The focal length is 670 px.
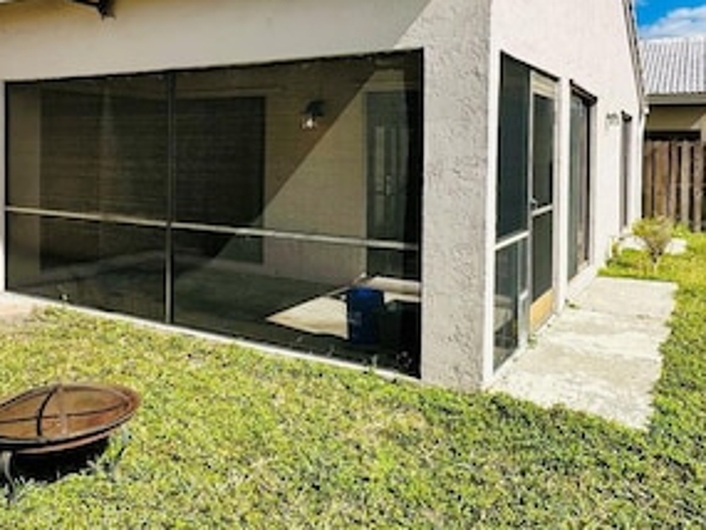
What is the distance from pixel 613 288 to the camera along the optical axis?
9754 mm

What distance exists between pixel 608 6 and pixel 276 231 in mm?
7498

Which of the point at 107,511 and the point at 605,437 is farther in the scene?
the point at 605,437

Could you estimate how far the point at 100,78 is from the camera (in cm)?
750

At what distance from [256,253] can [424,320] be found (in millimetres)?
2461

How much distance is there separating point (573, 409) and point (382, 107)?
9.61 ft

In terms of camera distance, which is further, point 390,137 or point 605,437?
point 390,137

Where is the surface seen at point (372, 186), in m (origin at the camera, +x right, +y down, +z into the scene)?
(0.18, -0.78, 6.29)

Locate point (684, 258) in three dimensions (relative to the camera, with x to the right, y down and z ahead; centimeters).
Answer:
(589, -22, 1218)

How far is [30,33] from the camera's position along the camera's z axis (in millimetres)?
7930

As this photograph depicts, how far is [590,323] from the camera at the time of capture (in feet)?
25.9

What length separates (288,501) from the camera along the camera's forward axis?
3.96 metres

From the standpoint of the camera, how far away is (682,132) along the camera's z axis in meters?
21.3

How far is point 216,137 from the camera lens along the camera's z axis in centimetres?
713

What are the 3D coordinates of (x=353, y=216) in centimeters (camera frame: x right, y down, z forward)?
(-1, -53, 662)

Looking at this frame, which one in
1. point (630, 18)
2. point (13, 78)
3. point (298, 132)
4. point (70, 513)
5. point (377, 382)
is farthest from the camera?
point (630, 18)

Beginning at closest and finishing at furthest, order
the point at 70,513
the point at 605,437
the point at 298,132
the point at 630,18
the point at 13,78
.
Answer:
the point at 70,513, the point at 605,437, the point at 298,132, the point at 13,78, the point at 630,18

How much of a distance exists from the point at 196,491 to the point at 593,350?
14.2ft

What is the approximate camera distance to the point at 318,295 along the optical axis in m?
7.58

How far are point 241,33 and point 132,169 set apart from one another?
2357 mm

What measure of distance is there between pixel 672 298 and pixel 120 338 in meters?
6.97

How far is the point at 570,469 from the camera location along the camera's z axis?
14.4 ft

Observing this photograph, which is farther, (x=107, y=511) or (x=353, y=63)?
(x=353, y=63)
